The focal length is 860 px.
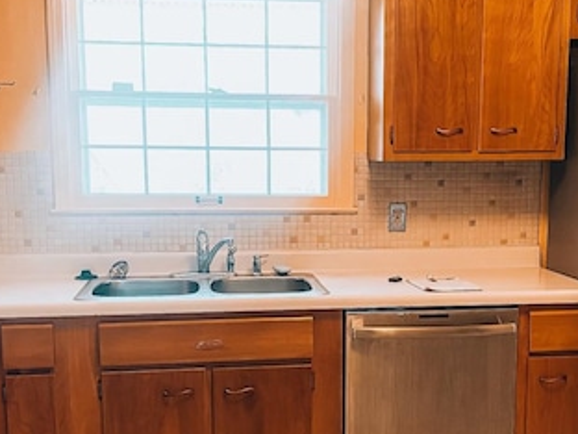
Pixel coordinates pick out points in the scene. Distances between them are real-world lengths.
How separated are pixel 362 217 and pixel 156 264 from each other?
0.83 metres

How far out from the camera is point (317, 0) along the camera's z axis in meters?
3.43

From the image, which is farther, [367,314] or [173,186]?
[173,186]

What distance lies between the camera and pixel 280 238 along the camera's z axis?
3.43m

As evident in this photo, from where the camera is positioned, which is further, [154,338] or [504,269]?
[504,269]

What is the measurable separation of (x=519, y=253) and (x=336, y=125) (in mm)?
918

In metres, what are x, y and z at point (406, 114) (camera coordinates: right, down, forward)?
(0.42, -0.36, 3.12)

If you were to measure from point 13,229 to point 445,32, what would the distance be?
1.75 meters

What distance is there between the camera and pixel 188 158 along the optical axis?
3.43 meters

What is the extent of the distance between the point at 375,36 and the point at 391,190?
23.4 inches

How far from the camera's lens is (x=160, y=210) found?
11.0ft

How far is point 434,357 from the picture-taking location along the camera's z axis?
9.43 ft

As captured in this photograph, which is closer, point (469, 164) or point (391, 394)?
point (391, 394)

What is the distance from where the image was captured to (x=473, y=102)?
313 cm

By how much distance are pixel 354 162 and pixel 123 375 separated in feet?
4.18

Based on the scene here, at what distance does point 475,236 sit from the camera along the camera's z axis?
350 cm

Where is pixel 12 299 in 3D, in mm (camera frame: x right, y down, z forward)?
(-880, 265, 2776)

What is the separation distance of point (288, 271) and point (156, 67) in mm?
927

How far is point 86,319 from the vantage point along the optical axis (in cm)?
274

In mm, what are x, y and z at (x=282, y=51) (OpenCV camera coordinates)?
(-23, -643, 3454)

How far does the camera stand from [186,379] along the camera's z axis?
9.11 feet
